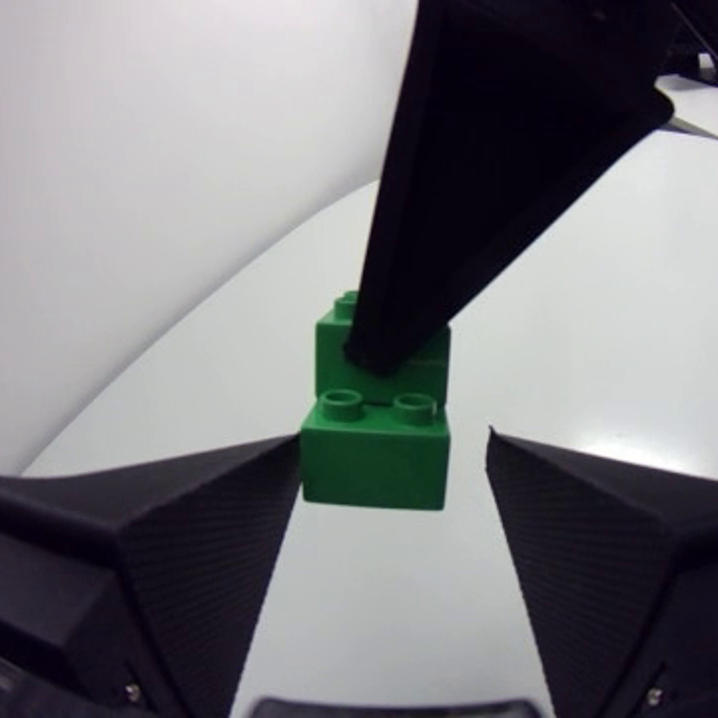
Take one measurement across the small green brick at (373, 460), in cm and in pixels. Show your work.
True size ≈ 2.3 cm
Endpoints: (371, 504), (376, 405)
Size in the image = √((376 − 371)² + (504 − 405)²) = 99 px
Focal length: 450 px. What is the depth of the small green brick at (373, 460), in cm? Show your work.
Depth = focal length × true size ÷ size in the image = 450 × 2.3 ÷ 99 = 10.5 cm
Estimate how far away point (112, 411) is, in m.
0.511
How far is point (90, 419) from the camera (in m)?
0.514
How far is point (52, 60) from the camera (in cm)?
39.7
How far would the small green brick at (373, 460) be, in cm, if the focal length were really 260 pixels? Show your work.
Depth = focal length × true size ÷ size in the image = 260 × 2.3 ÷ 99 = 6.0 cm
